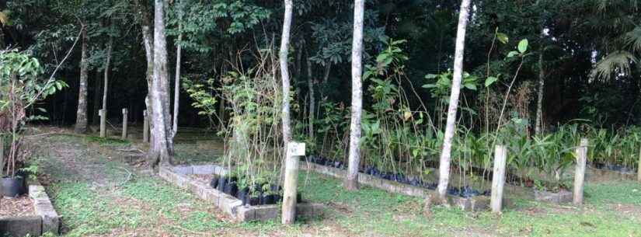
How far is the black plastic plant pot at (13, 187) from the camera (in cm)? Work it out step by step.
Edges: (1, 186), (25, 186)
Actual size ≈ 23.0 cm
Size in the image = 25 - 1 = 24 px
Focal length ≈ 500 px
Distance = focal length * actual size / size in the image = 500 * 23.0 / 24 = 479.2 cm
